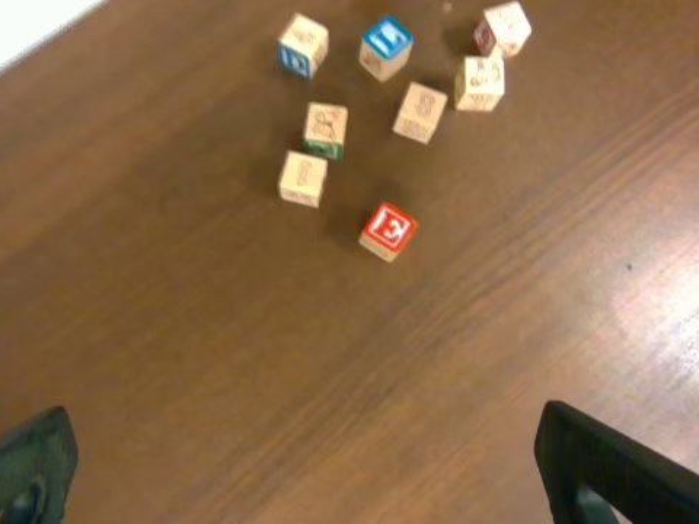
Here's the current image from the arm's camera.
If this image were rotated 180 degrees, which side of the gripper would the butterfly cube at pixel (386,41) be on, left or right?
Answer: Left
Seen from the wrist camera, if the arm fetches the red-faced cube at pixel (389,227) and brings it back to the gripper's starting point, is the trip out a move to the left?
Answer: No
